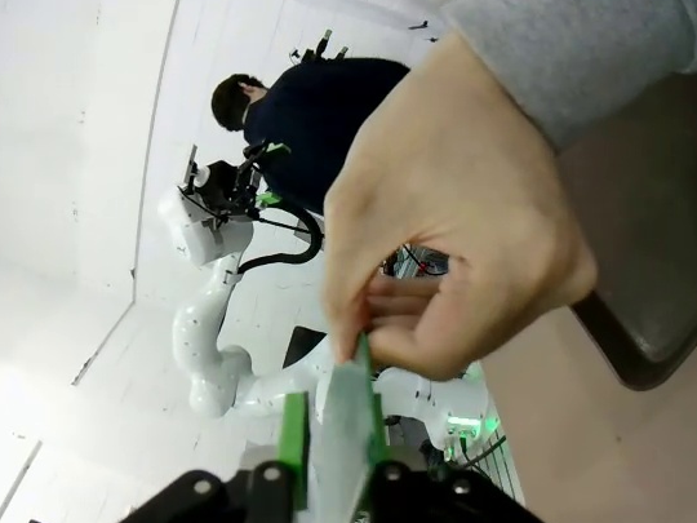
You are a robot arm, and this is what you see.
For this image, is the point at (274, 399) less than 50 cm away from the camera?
no
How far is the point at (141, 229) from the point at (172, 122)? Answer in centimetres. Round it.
92 cm
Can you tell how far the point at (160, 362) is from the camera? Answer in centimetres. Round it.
326 cm
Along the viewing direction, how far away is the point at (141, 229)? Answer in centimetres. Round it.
342 cm
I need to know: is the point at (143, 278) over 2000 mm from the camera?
yes
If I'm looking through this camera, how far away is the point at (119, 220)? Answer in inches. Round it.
132 in
